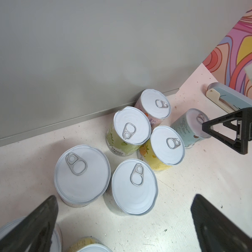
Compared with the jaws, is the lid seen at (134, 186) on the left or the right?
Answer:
right
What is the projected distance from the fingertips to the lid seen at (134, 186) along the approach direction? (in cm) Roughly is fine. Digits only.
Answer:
9
